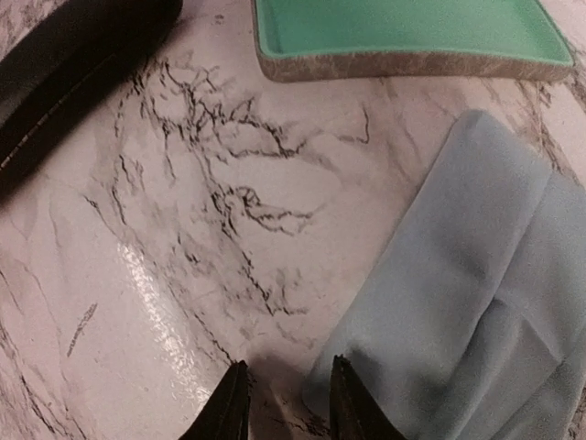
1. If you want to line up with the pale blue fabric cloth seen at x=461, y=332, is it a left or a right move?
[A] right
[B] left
A
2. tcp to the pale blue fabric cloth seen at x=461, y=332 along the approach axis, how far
0.6 cm
